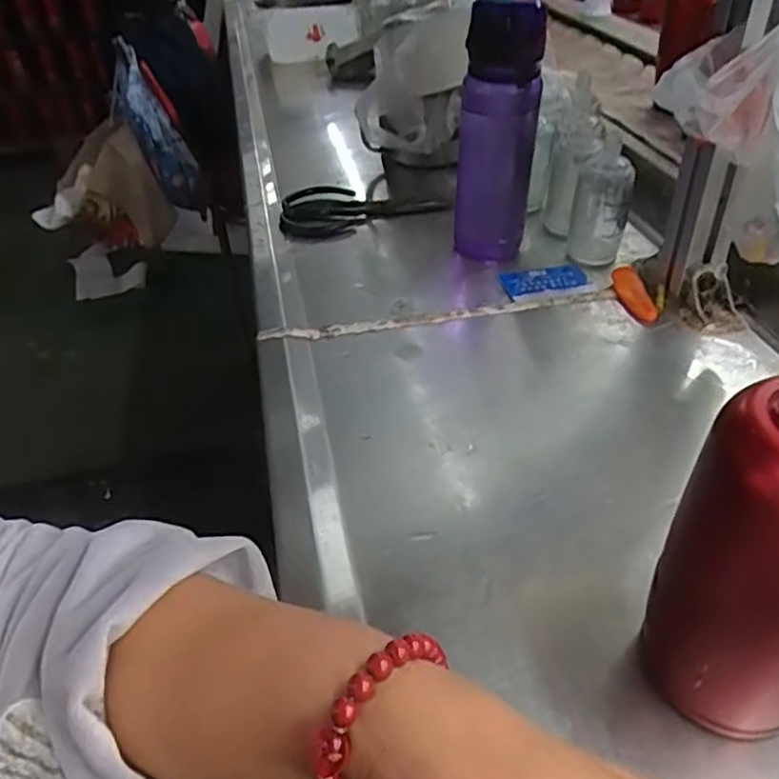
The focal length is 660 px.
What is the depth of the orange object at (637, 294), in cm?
62.1
